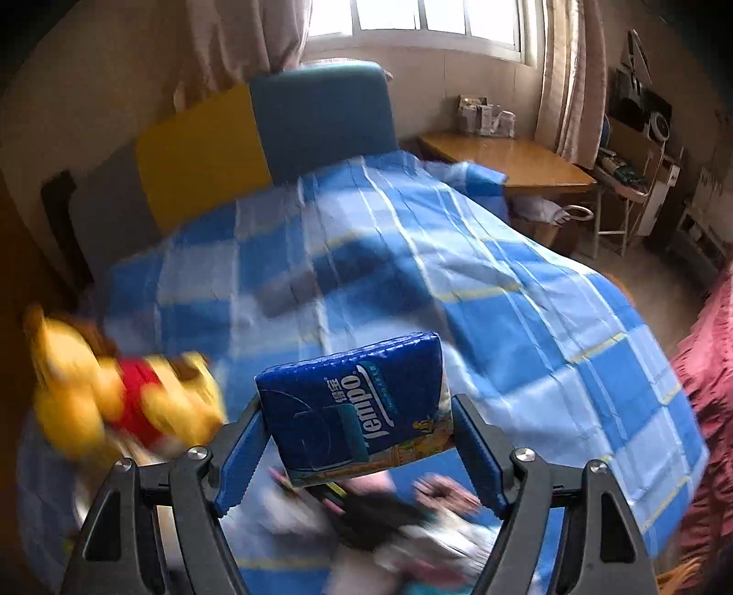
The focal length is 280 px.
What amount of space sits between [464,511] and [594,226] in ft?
5.040

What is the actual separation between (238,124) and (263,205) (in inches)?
10.21

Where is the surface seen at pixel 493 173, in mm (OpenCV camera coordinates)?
(372, -408, 647)

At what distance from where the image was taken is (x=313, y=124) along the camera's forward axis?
2.026ft

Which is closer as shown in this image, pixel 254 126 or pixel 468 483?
pixel 468 483

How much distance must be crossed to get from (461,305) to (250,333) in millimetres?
355

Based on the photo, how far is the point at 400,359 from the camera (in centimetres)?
9.8

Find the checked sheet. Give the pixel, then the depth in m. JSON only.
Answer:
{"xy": [504, 298], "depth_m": 0.414}

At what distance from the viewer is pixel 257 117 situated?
1.876ft

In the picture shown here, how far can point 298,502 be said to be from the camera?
0.241m

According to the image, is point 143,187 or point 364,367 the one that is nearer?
point 364,367

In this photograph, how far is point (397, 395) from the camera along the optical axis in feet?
0.320

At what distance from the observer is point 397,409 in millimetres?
98

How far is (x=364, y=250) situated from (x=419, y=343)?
37.4 cm

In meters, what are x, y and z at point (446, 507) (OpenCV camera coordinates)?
(0.094, 0.203, 0.245)

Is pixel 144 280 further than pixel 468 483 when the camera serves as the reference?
Yes

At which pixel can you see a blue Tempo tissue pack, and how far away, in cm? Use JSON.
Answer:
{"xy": [353, 403], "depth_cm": 9.6}

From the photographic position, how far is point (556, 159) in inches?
30.52

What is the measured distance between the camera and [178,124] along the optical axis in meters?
0.520
